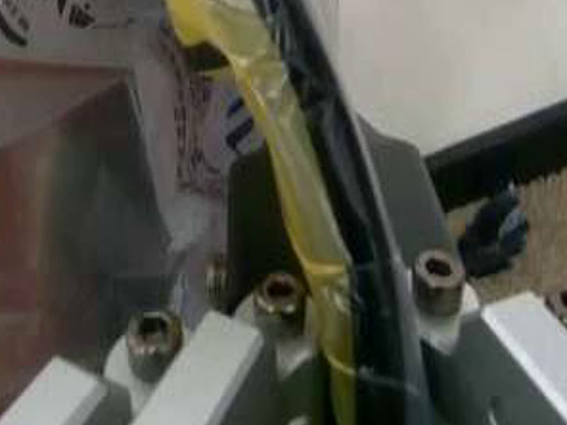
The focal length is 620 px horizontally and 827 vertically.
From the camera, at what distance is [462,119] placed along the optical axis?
47.8cm

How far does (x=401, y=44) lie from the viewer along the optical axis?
0.440 m

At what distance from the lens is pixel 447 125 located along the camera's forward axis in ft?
1.584

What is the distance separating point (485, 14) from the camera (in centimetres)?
42.0

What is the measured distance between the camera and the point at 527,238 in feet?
1.592

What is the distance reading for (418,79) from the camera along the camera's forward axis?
1.500 ft

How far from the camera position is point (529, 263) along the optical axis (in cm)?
47.6

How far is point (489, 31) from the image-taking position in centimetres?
42.9

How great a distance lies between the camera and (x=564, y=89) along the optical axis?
455 mm
